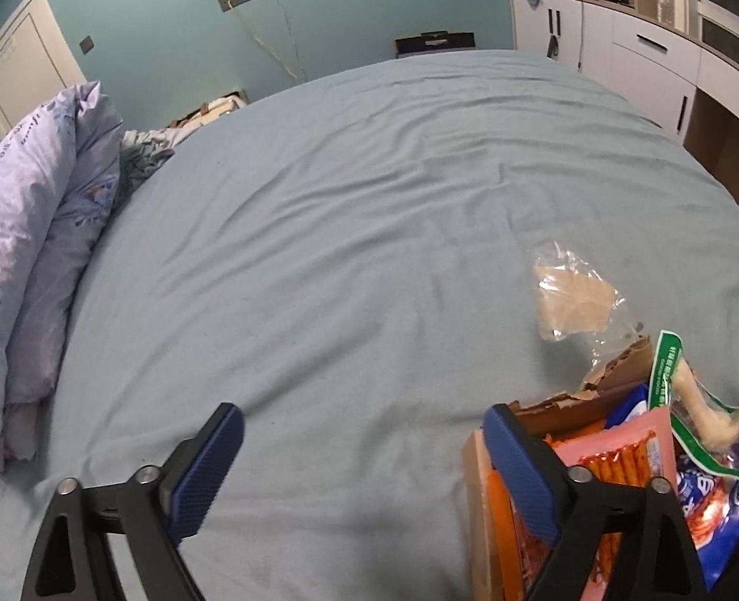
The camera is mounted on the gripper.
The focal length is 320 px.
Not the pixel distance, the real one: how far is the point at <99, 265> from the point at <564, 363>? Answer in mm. 741
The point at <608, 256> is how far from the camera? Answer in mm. 263
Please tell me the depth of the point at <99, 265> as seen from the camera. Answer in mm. 474
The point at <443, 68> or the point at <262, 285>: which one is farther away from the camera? point at <443, 68>
